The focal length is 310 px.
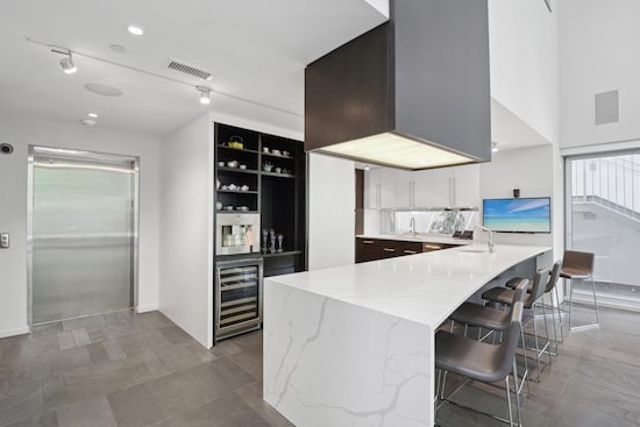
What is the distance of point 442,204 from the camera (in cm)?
573

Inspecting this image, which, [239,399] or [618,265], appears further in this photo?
[618,265]

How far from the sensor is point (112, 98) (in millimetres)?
2802

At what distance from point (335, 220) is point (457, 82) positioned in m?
2.40

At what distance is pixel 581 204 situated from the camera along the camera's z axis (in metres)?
4.73

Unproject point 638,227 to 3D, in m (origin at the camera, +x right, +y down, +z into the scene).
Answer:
(4.28, 0.19, 4.32)

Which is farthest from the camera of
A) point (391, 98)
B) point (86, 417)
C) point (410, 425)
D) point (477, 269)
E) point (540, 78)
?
point (540, 78)

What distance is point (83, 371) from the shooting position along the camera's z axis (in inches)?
102

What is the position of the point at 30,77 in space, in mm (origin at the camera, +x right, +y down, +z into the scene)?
(-2209, -1040, 2356)

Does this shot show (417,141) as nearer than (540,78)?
Yes

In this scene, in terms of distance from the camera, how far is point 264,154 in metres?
3.64

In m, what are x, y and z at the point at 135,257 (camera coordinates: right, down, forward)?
(-2.47, 0.59, 4.16)

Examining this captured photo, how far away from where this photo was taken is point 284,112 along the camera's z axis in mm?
3189

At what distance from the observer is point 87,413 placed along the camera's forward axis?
2.03 metres

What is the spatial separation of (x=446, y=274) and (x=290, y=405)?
141cm

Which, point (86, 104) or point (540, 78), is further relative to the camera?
point (540, 78)

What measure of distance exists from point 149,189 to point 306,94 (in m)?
3.08

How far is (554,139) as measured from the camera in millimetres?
4415

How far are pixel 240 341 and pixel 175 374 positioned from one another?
2.58 feet

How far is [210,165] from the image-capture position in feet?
10.3

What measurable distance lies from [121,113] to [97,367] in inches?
95.7

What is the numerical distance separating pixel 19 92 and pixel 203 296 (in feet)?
7.88

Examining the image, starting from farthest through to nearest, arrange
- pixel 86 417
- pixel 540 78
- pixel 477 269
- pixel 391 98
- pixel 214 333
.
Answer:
pixel 540 78, pixel 214 333, pixel 477 269, pixel 86 417, pixel 391 98
